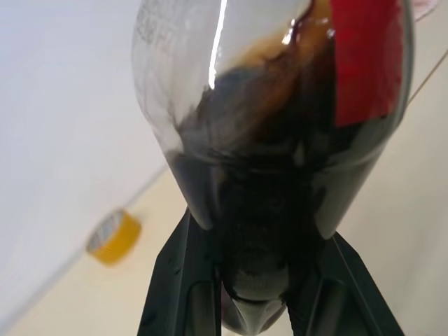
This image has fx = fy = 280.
Question: I'm wondering whether the yellow cap is less wide than 19 centimeters.
Answer: Yes

Question: How far apart, point to point, are the bottle seen at (273, 101) and the yellow cap seen at (117, 234) (centimetres)?
Answer: Approx. 41.1 centimeters

